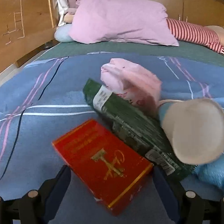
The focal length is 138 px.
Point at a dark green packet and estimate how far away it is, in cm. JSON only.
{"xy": [134, 126], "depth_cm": 11.8}
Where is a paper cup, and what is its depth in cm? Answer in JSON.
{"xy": [196, 133], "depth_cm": 8.6}
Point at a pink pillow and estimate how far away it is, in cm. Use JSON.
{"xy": [120, 21], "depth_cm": 44.7}
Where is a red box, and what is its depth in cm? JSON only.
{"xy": [100, 162], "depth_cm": 11.3}
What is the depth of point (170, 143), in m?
0.109
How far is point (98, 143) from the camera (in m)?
0.126
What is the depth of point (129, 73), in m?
0.165
